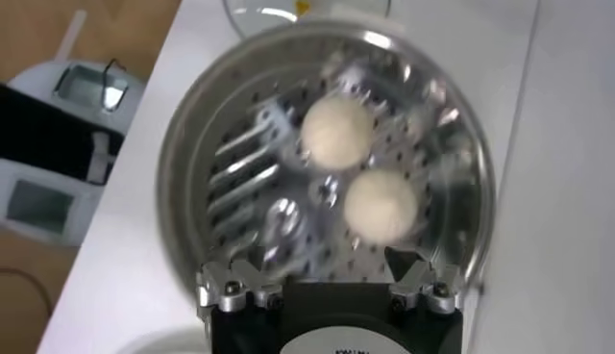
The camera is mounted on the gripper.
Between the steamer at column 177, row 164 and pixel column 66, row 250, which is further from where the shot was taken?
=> pixel column 66, row 250
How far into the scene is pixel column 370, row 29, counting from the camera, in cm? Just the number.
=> 28.9
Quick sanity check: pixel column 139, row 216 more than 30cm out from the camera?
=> Yes
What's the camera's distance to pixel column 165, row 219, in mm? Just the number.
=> 253
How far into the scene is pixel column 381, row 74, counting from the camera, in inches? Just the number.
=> 13.6
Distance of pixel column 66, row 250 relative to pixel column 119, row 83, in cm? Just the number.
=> 63.8
